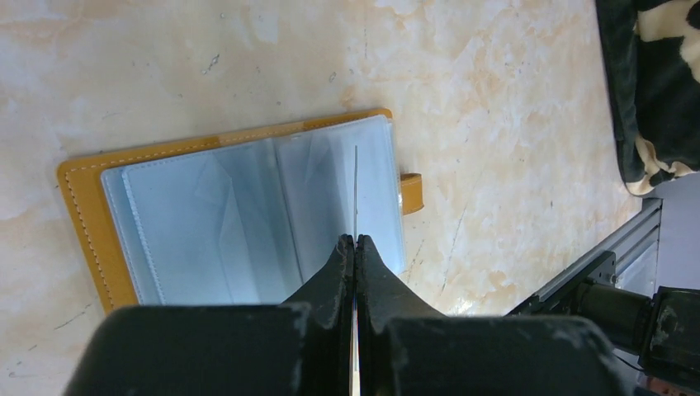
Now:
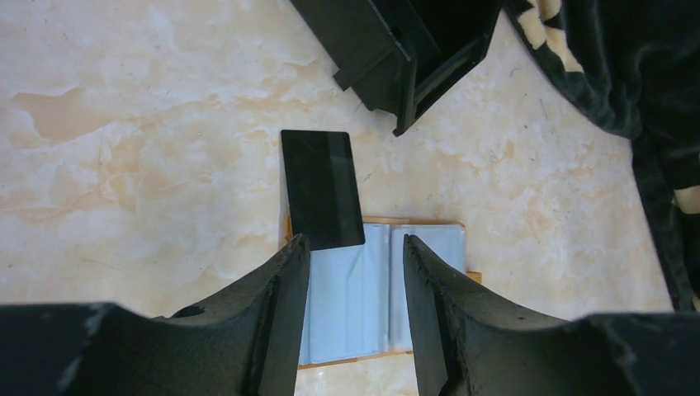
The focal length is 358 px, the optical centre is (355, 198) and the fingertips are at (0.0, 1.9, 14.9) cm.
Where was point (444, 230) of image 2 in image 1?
[361, 128]
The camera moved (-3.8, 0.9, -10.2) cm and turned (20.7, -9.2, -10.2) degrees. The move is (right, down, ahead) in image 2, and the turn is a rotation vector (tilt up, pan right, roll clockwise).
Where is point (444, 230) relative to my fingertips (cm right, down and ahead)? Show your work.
Same point in image 1: (361, 128)
Lens distortion: small
Without the rotation = (361, 128) rotated by (-20.7, 9.2, 10.2) degrees = (420, 266)
Shift in y = 266 - 230 = 36 px
Pixels from centre = 266 - 198 = 68 px
Depth = (focal length * move down - pixels from centre * move ahead) / shift = (358 * 0.9 - 68 * (-10.2)) / 36 = (322.2 - (-693.6)) / 36 = 1015.8 / 36 = 28.2 cm
Right of the camera = (x - centre x) * depth / focal length = (444 - 355) * 28.2 / 358 = 7.0 cm
Down from the camera = (y - centre y) * depth / focal length = (230 - 198) * 28.2 / 358 = 2.5 cm
Offset = (right, down, depth) - fingertips = (7.0, 2.5, 28.2) - (0.0, 1.9, 14.9) = (7.0, 0.6, 13.3) cm
Would the fingertips close on that exact spot? no
